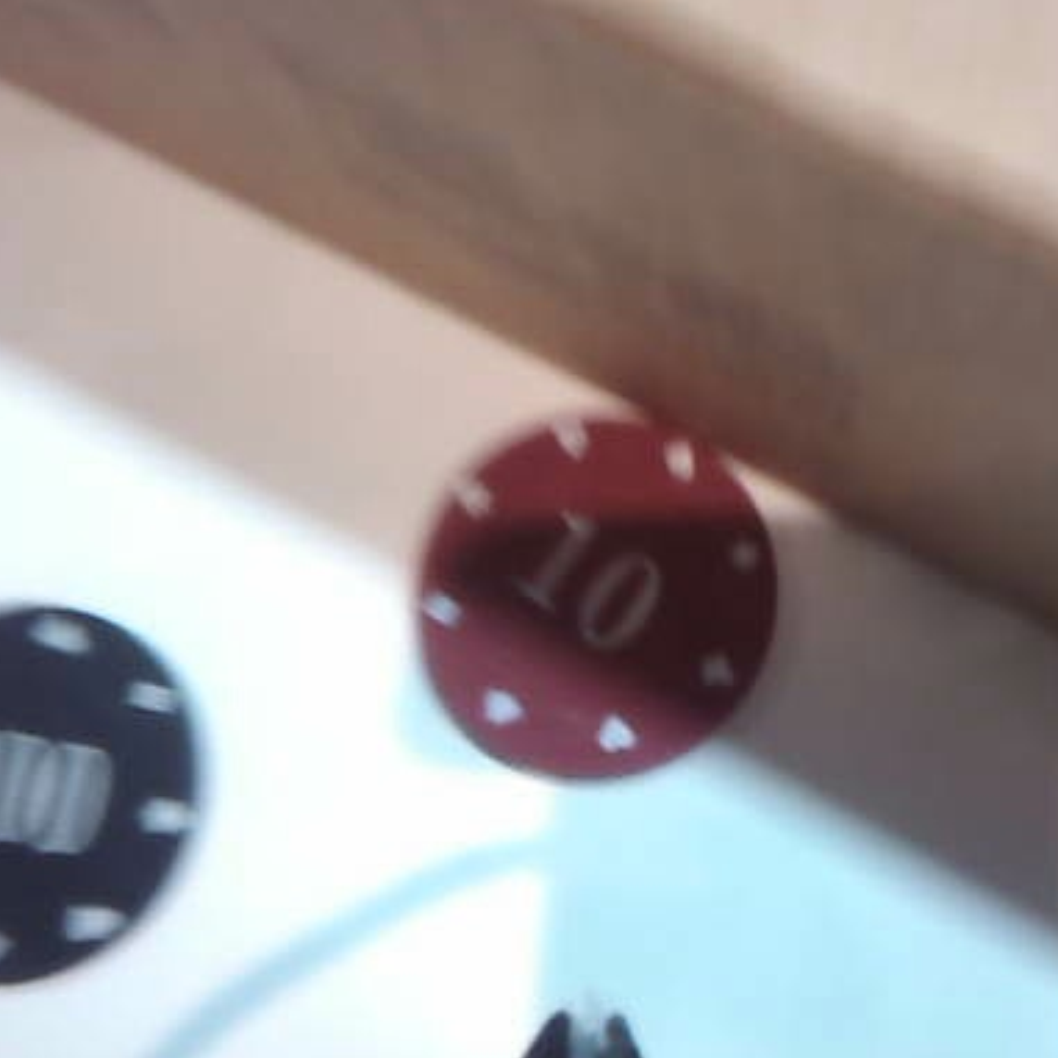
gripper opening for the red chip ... 4 centimeters
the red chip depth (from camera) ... 13 centimeters
